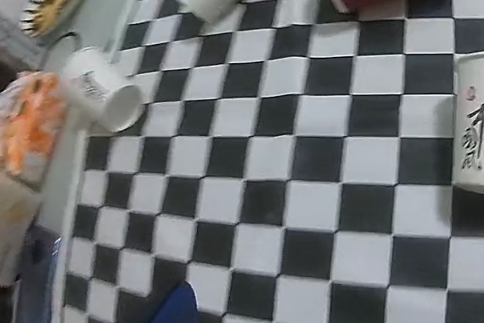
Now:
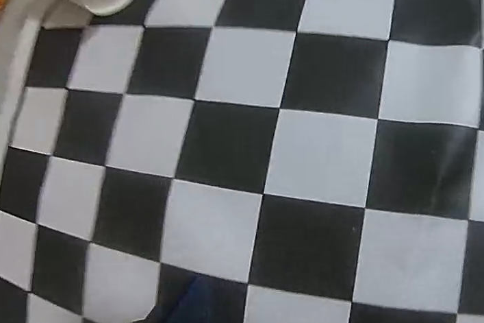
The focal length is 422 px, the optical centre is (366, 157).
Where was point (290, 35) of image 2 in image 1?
[208, 138]
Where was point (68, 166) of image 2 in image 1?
[110, 212]
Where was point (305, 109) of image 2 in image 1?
[213, 177]
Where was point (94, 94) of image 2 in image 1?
[120, 174]
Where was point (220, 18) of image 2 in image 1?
[176, 131]
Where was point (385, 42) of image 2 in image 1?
[248, 138]
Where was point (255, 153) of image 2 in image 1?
[191, 201]
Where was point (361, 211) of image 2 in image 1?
[235, 226]
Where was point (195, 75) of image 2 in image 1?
[166, 163]
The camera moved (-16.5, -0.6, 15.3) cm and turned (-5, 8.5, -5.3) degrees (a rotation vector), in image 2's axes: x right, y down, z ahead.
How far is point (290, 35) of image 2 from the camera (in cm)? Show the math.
Match in image 1: (208, 138)
Lens distortion: too large to triangulate
Estimated depth ≈ 19.9 cm
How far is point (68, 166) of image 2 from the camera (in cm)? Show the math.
Match in image 1: (110, 212)
Lens distortion: too large to triangulate
Estimated depth ≈ 18.8 cm
